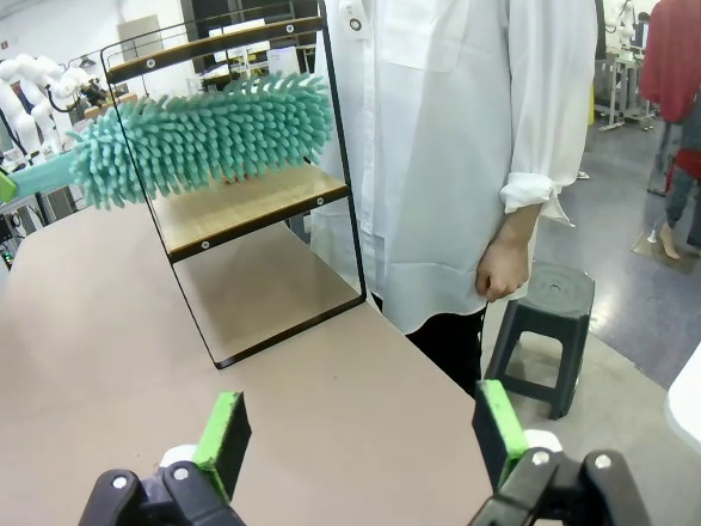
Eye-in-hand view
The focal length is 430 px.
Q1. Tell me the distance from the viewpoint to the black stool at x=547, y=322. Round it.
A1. Maybe 115 centimeters.

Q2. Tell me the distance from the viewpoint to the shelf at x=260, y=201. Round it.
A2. Maybe 46 centimeters.

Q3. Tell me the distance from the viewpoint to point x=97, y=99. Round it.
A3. Maybe 202 centimeters.

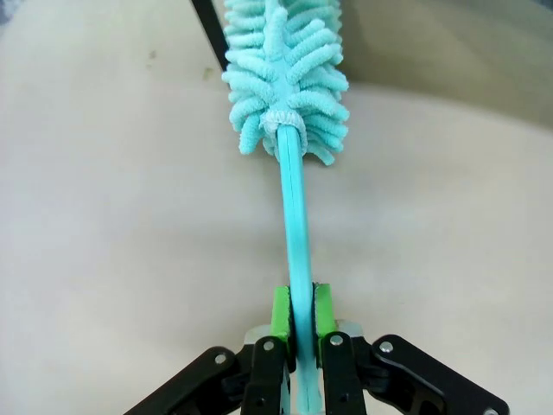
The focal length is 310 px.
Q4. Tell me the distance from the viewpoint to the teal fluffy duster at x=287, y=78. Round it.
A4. Maybe 15 centimeters.

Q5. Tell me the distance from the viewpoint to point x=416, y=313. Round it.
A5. Maybe 20 centimeters.

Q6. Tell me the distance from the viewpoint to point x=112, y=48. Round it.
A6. Maybe 24 centimeters.

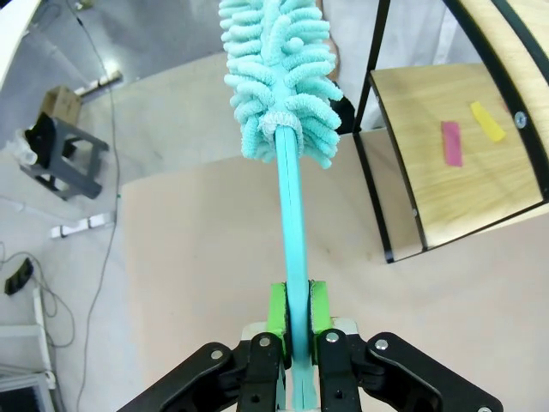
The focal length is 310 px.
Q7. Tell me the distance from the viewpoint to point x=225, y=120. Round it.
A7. Maybe 154 centimeters.

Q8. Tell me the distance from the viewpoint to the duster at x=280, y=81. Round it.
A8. Maybe 14 centimeters.

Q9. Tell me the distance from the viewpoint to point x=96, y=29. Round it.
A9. Maybe 192 centimeters.

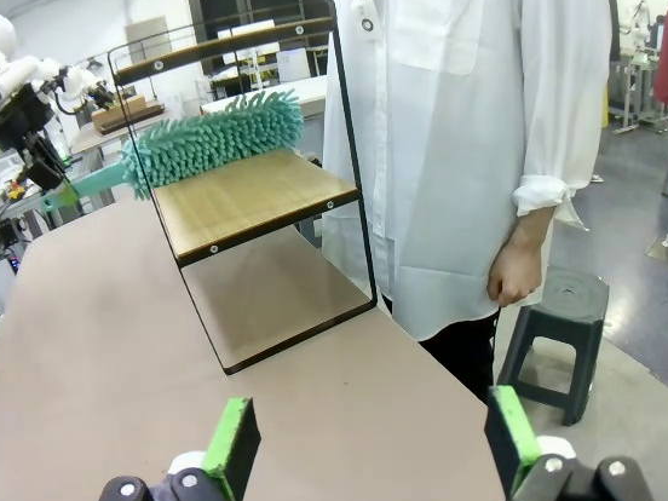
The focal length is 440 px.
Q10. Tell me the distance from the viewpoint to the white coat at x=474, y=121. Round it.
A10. Maybe 52 centimeters.

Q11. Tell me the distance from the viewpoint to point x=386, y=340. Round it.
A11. Maybe 49 centimeters.

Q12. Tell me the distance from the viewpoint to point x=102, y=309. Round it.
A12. Maybe 64 centimeters.

